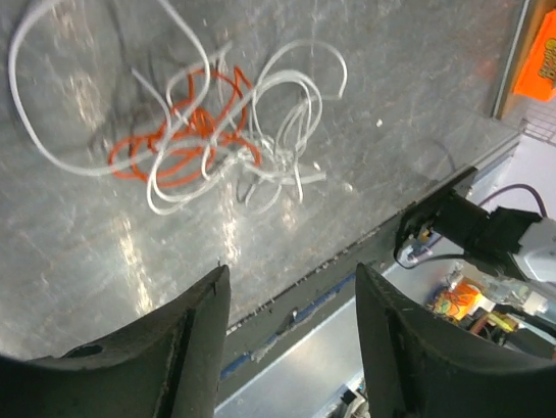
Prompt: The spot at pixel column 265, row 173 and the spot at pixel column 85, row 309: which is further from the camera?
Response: the spot at pixel column 265, row 173

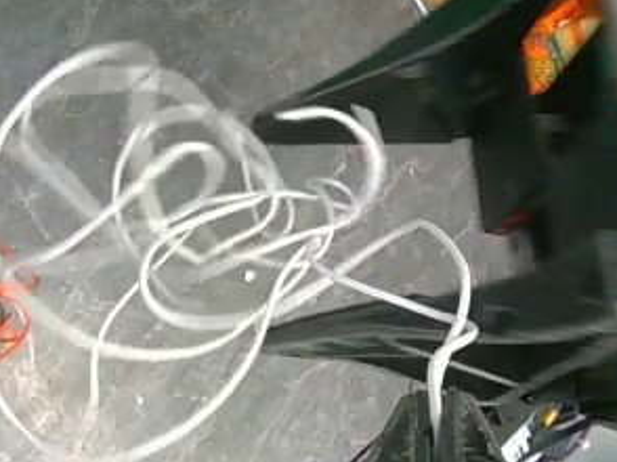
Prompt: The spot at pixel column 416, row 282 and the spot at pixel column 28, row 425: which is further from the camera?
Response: the spot at pixel column 416, row 282

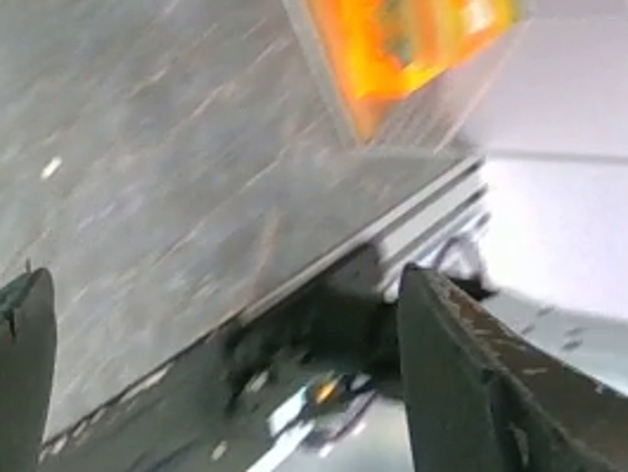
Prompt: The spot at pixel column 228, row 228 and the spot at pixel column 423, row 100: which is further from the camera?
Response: the spot at pixel column 423, row 100

